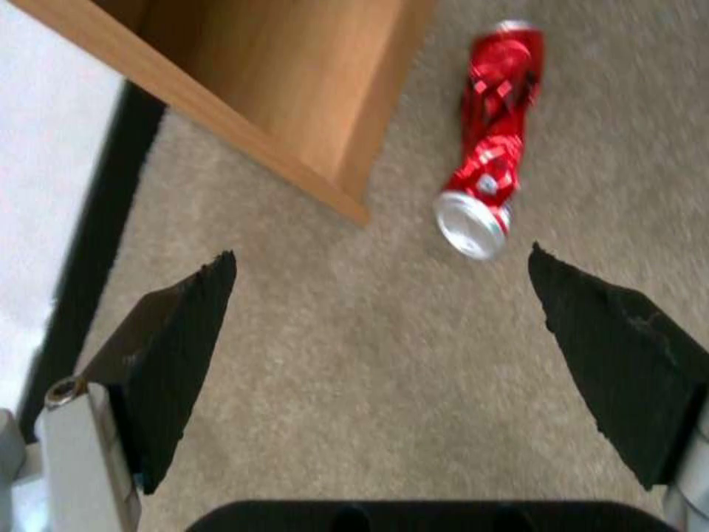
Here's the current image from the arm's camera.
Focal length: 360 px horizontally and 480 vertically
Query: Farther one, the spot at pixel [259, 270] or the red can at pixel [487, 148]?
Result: I'd go with the spot at pixel [259, 270].
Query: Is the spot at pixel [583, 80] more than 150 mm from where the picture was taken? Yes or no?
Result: yes
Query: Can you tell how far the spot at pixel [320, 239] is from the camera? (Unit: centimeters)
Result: Somewhere near 35.5 cm.
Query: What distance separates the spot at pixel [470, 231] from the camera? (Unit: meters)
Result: Around 0.274 m.
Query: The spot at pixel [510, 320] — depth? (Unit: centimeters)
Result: It's about 28.0 cm away.
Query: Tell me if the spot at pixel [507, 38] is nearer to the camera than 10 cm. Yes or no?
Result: no
